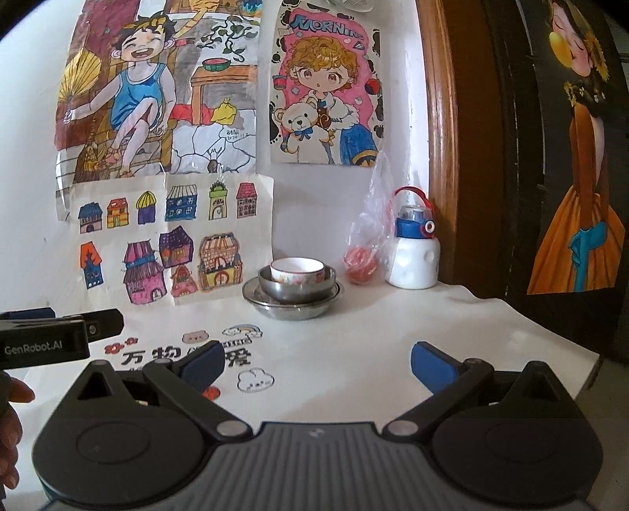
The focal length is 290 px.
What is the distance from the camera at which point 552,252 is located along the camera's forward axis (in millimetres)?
661

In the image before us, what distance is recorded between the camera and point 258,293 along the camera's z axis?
0.460 m

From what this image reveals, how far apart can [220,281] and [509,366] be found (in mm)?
475

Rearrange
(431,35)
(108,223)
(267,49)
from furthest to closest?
(431,35) → (267,49) → (108,223)

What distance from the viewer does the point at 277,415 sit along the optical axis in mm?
245

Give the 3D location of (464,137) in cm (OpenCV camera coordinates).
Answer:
(30.8, -28.5, 51.1)

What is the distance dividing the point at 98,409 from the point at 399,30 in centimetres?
82.9

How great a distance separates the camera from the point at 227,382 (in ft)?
0.948

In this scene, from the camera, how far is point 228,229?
49.5 cm

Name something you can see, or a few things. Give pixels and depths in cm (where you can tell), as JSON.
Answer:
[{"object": "steel plate", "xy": [292, 307], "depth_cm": 41.3}, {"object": "white ceramic bowl", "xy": [297, 271]}]

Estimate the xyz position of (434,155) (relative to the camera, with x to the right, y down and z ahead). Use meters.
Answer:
(0.251, -0.254, 0.559)

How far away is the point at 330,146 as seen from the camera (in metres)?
0.539

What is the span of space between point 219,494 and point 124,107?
0.533 meters

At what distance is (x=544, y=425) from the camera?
0.147 feet

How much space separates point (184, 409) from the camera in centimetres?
6.0

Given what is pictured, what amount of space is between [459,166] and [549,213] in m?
0.383

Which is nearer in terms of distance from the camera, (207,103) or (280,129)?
(207,103)
